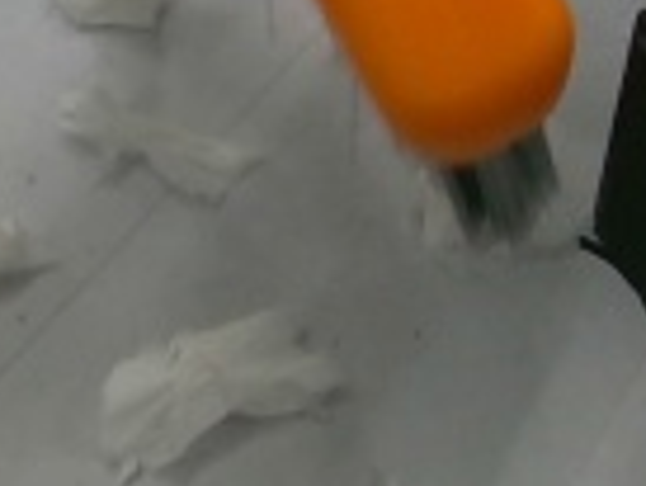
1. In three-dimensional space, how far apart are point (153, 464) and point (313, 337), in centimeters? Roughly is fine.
4 centimeters
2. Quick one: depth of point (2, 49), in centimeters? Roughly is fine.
22 centimeters
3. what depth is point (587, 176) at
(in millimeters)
222 millimeters
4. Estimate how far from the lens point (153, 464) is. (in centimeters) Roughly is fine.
18 centimeters
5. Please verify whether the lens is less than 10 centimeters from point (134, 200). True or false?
false
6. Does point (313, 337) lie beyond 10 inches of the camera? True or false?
false
